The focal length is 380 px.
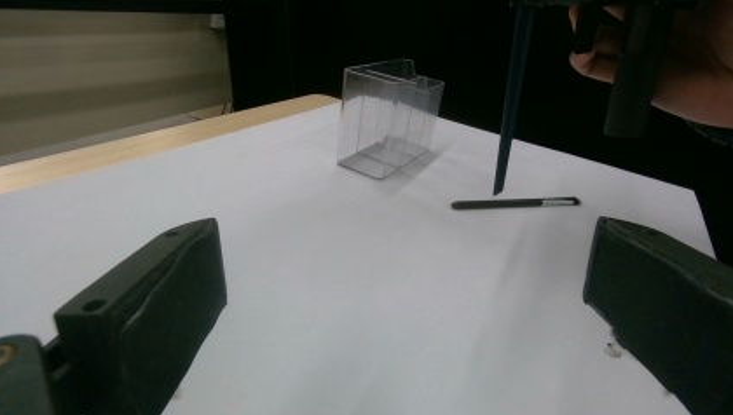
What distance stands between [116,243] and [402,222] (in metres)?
0.215

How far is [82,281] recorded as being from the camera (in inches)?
8.82

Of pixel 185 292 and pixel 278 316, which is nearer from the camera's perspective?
pixel 185 292

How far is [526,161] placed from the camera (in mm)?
490

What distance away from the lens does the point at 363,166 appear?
1.285 ft

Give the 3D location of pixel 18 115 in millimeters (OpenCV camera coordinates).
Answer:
(-1051, -277, 1127)

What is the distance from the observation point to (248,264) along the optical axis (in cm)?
25.8

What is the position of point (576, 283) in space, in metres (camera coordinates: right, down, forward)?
(0.160, 0.058, 0.286)

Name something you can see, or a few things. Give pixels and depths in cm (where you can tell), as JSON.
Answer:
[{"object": "clear plastic box", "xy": [390, 117]}, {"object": "thin black pencil", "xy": [515, 203], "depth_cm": 37.6}, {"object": "hanging brush handle", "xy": [510, 103]}]

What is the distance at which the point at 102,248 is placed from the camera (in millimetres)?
250

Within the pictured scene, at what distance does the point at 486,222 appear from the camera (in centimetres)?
34.6

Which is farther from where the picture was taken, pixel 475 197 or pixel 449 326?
pixel 475 197

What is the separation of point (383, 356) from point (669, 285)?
163mm

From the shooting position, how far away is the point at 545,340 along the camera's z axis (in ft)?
0.763

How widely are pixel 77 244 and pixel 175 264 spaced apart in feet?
0.797

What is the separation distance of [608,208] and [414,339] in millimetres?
302

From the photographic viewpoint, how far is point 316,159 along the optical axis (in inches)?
16.19
